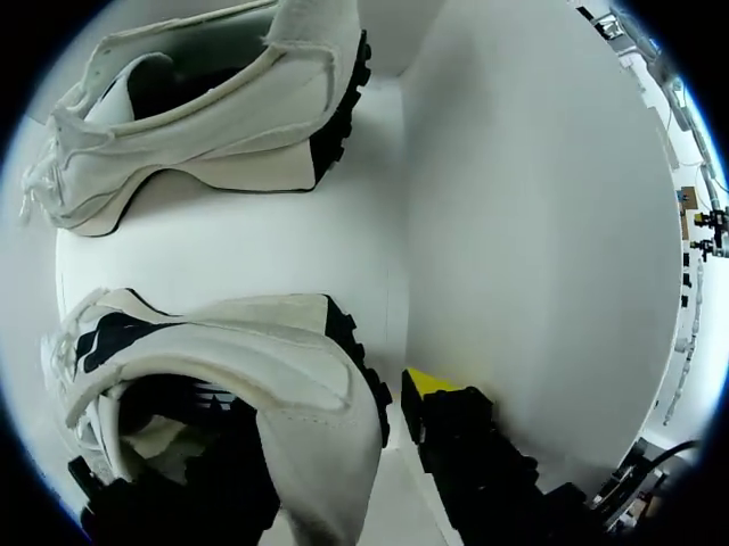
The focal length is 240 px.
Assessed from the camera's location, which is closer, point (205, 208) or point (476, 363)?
point (476, 363)

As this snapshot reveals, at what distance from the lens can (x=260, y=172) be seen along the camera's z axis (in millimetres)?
111

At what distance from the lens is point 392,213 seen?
146 mm

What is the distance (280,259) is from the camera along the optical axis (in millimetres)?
136

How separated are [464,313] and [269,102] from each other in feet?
0.369

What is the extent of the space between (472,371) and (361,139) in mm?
149

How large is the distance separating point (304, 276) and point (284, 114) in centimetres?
9.2

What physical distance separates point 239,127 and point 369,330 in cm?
12.9

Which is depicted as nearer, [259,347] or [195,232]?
[259,347]

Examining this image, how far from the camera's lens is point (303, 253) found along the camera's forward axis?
139mm

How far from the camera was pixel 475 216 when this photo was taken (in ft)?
0.284

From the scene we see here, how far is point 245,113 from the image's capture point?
2.45 inches

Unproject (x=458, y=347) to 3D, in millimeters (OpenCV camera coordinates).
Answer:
(43, 31, 99)

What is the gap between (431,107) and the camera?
108 millimetres

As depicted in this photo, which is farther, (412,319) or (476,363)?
(412,319)

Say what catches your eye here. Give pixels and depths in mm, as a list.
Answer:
- shoe (263, 354): 74 mm

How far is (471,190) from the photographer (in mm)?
87

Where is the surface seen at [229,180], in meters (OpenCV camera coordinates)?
(-0.076, -0.056, 0.114)
